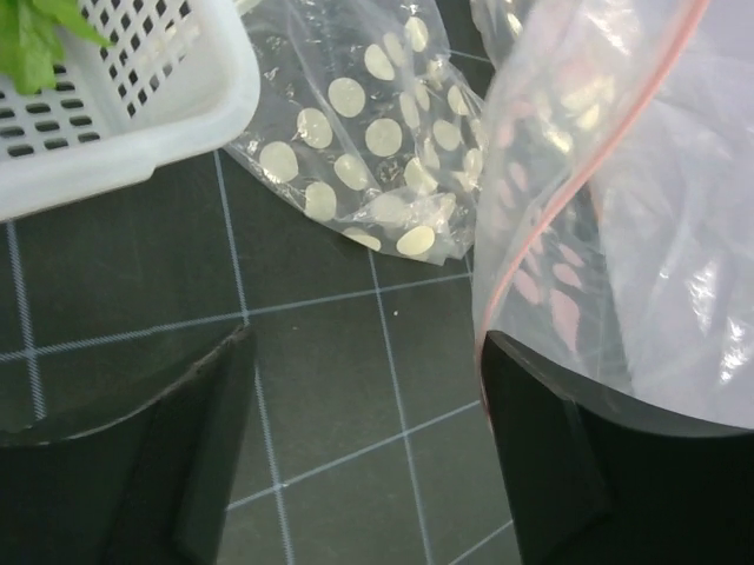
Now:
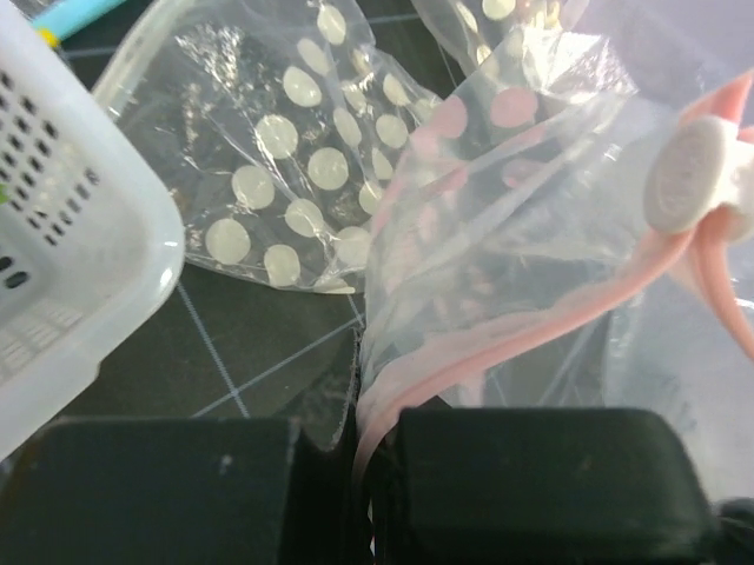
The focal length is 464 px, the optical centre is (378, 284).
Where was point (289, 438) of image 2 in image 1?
on the gripper
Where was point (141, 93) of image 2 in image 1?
[240, 20]
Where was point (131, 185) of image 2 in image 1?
[233, 33]
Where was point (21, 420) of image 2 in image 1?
[75, 183]
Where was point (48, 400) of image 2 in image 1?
[104, 177]
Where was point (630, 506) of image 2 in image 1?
on the gripper
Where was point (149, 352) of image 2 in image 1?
[177, 244]
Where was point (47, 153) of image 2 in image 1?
[161, 0]
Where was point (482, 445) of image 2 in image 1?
on the gripper
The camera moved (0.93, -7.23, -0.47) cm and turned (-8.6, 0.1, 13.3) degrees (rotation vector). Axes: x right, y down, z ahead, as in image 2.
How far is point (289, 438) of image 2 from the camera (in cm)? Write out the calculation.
Same point in image 1: it moves with the camera, so can't triangulate
Estimated depth ≈ 3.4 cm
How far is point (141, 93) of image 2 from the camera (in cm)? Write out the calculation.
Same point in image 1: (240, 20)
Lens distortion: small
Without the rotation = (240, 20) rotated by (8.6, -0.1, -13.3) degrees = (154, -36)
Disparity in y = -36 − 93 = -129 px
Pixels from centre = -36 − 284 = -320 px
Depth = (focal length × move down − pixels from centre × move ahead) ÷ disparity = (464 × (-7.23) − (-320) × (-0.47)) ÷ (-129) = (-3354.72 − 150.4) ÷ (-129) = -3505.12 ÷ (-129) = 27.2 cm
